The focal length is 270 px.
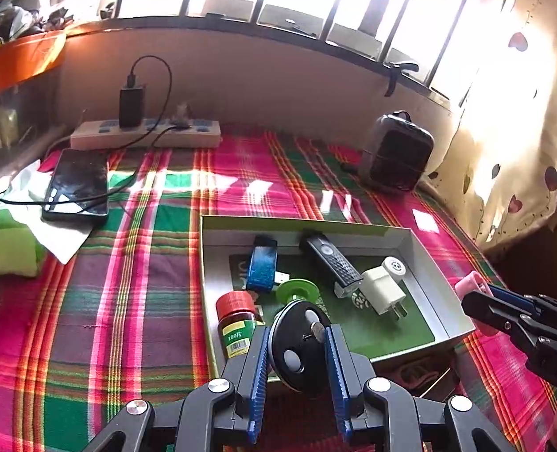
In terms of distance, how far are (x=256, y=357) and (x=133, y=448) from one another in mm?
56

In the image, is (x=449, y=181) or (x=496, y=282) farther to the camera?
(x=449, y=181)

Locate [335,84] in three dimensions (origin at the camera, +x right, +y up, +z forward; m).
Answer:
(0.113, 0.303, 0.512)

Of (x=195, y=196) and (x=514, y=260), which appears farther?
(x=514, y=260)

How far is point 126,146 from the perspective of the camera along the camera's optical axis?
361 mm

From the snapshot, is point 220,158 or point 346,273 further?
point 220,158

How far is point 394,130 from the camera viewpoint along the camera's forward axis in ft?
1.299

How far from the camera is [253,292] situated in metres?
0.219

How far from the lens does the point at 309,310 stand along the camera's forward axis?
121 millimetres

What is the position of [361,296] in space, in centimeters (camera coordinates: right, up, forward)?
(7.9, -6.7, 24.5)

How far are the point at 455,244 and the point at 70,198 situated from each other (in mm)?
550

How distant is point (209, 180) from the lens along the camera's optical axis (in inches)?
13.41

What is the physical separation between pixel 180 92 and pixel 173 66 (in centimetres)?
5.9

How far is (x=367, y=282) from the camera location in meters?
0.239

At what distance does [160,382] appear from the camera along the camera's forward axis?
0.143 meters

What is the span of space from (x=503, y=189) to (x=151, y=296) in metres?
0.743

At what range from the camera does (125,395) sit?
12.9 centimetres

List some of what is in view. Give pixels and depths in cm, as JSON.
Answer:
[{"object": "black disc", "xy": [300, 356], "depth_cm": 10.7}]
